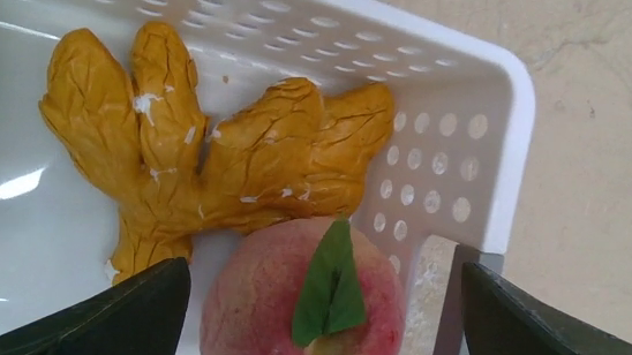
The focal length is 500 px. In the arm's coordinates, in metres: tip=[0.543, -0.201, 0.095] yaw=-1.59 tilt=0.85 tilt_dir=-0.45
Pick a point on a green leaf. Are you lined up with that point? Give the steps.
Green leaf: pixel (302, 319)
Going straight down, the gripper lands at: (323, 271)
Gap right in the image ~ -0.006 m
Gap up in the image ~ -0.015 m
Image right, in the arm's axes = (cos(yaw), sin(yaw)) = (cos(-1.59), sin(-1.59)) = (-0.019, -1.000)
Image up, in the arm's axes = (-sin(yaw), cos(yaw)) = (1.000, -0.019)
Move = gap right * image right + gap up * image up = -0.006 * (-0.019, -1.000) + (-0.015) * (1.000, -0.019) = (-0.015, 0.006) m
Goal = tip + move = (0.543, -0.201) + (-0.015, 0.006) = (0.528, -0.195) m
Distance to move = sqrt((-0.015)**2 + 0.006**2) = 0.016 m
Lined up (within 0.02 m)? 0.016 < 0.02, so yes
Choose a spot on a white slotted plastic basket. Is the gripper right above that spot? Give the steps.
White slotted plastic basket: pixel (498, 141)
Going straight down, the gripper lands at: (323, 271)
Gap right in the image ~ 0.060 m
Gap up in the image ~ 0.039 m
Image right, in the arm's axes = (cos(yaw), sin(yaw)) = (cos(-1.59), sin(-1.59)) = (-0.019, -1.000)
Image up, in the arm's axes = (-sin(yaw), cos(yaw)) = (1.000, -0.019)
Move = gap right * image right + gap up * image up = 0.060 * (-0.019, -1.000) + 0.039 * (1.000, -0.019) = (0.038, -0.061) m
Goal = tip + move = (0.543, -0.201) + (0.038, -0.061) = (0.581, -0.262) m
Distance to move = sqrt(0.038**2 + (-0.061)**2) = 0.072 m
Lined up (within 0.02 m)? 0.072 >= 0.02, so no
